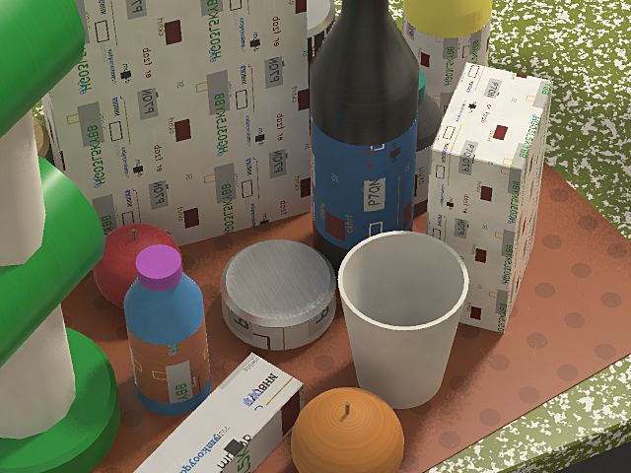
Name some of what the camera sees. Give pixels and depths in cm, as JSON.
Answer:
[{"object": "box", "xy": [489, 184], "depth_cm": 115.9}, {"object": "bottle", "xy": [167, 334], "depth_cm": 115.5}]

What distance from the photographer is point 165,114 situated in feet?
4.015

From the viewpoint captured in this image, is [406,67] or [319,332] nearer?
[406,67]

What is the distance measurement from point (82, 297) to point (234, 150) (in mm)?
161

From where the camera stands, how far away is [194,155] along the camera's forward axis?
1.263 meters

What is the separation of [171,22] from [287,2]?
8.3cm

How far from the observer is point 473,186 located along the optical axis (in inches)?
45.88

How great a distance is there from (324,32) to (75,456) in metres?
0.393

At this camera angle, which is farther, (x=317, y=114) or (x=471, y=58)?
(x=471, y=58)

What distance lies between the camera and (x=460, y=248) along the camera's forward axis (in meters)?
1.215

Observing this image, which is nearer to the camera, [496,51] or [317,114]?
[317,114]

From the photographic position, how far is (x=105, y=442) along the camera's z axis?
119.0 centimetres

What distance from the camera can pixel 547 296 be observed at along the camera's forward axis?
129.2cm

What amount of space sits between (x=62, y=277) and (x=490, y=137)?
0.302 m

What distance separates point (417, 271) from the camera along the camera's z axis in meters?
1.214

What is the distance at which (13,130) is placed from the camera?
0.970 metres

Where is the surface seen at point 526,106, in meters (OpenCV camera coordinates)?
(0.145, -0.089, 1.178)

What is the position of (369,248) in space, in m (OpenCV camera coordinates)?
(0.037, 0.009, 1.194)
